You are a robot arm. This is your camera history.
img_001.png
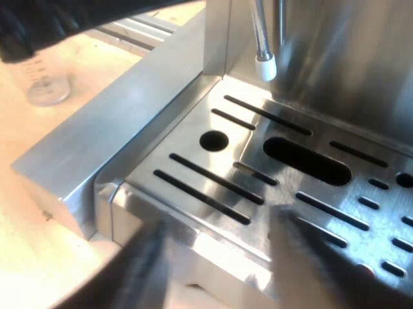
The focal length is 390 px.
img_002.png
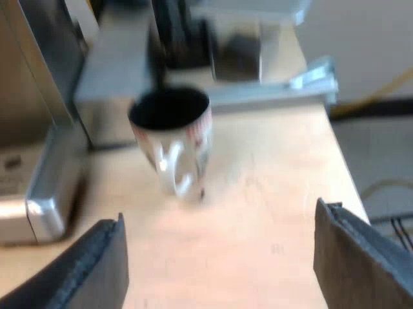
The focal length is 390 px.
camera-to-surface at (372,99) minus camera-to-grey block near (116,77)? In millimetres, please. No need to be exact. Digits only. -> 1035
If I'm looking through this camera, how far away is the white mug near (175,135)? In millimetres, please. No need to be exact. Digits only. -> 359
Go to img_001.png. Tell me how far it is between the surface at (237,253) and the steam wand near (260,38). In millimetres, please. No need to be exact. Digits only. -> 126
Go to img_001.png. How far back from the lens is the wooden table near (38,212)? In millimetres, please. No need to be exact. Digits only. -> 291
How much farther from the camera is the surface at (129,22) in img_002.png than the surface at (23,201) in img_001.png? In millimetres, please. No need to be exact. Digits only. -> 301
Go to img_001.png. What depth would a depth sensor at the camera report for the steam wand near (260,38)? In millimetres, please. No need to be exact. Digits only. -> 236
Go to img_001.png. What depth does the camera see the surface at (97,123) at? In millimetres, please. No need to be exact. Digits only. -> 269
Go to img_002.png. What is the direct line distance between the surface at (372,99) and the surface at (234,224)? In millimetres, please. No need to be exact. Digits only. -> 1303
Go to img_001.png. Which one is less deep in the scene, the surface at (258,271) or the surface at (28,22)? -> surface at (28,22)
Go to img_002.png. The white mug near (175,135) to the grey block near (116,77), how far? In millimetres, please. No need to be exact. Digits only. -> 169
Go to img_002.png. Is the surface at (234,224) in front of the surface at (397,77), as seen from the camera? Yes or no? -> yes
